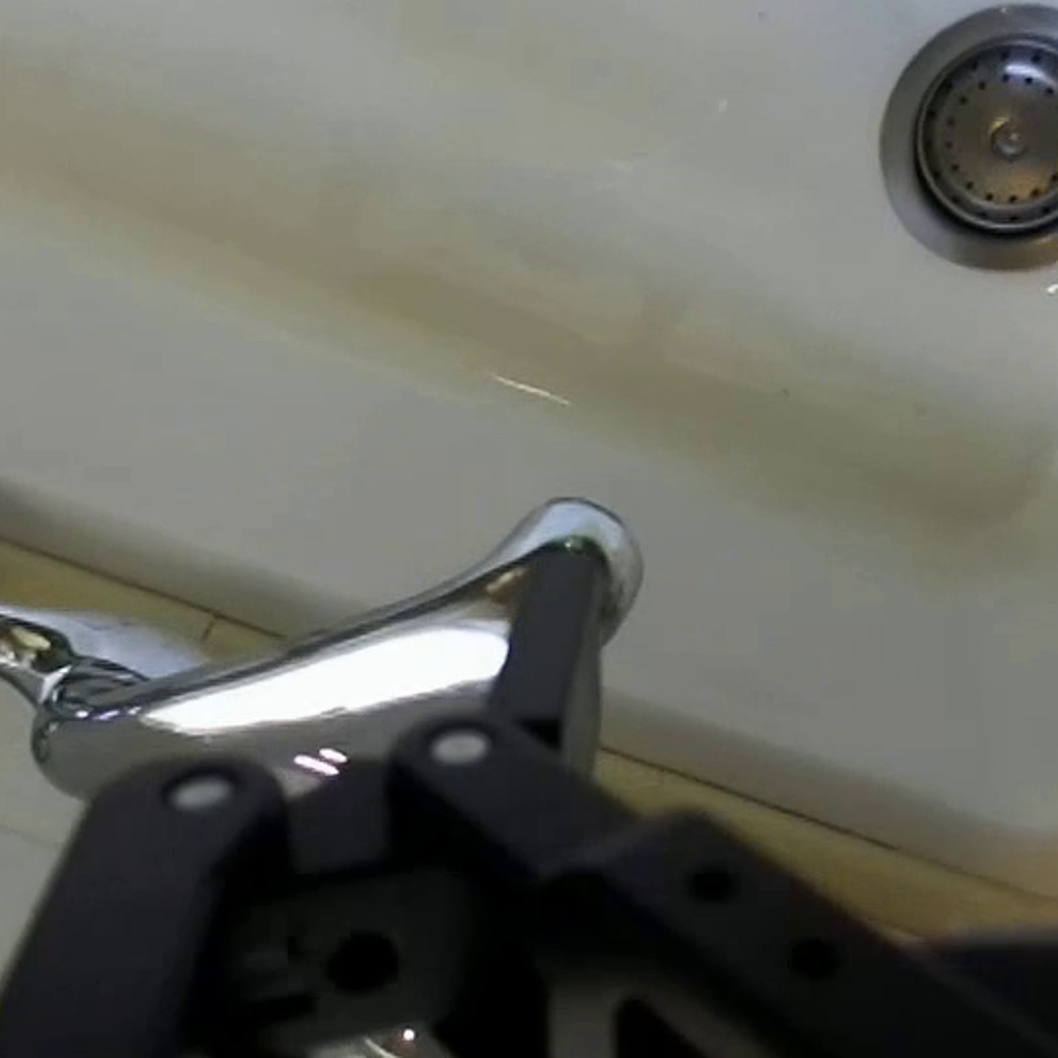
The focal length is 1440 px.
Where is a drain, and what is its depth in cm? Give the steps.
Pixel: (1004, 104)
Opposite edges: (961, 263), (1040, 7)
Span in the image = √((1040 − 961)² + (263 − 7)²) = 268 px
Physical span ≈ 11.1 cm
Distance = focal length × physical span / span in the image = 1440 × 11.1 / 268 = 59.6 cm
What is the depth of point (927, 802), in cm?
56.0
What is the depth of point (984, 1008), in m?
0.078
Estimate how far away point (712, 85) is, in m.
0.613
